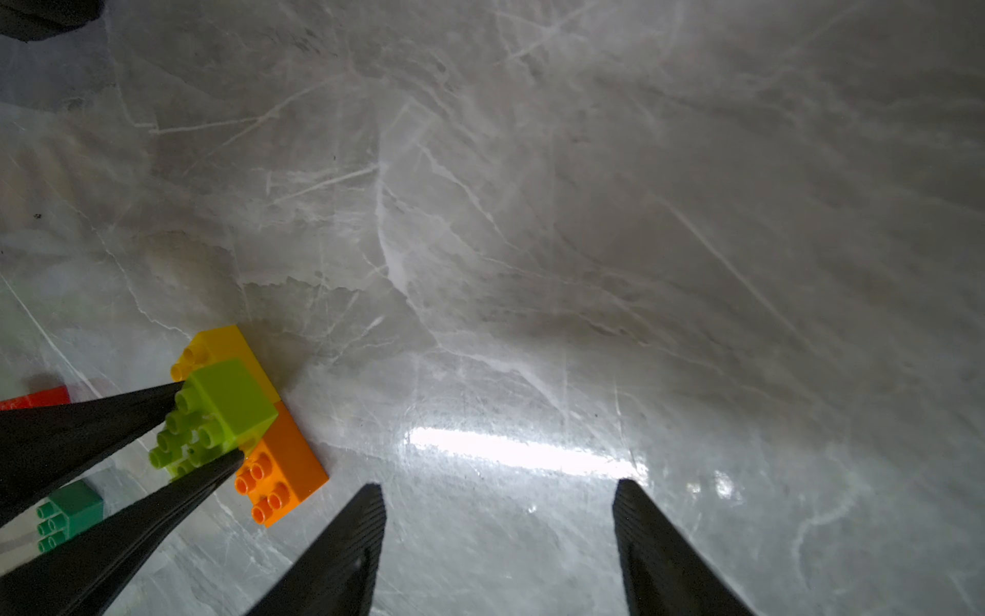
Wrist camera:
<question>How far to the left or right of where the gripper is pointing is the orange brick at (282, 473)? Round it.</question>
<answer>0.10 metres to the left.</answer>
<question>Should the TCP slide left or right to align with the lime green brick at (223, 414)?</question>
<answer>Left.</answer>
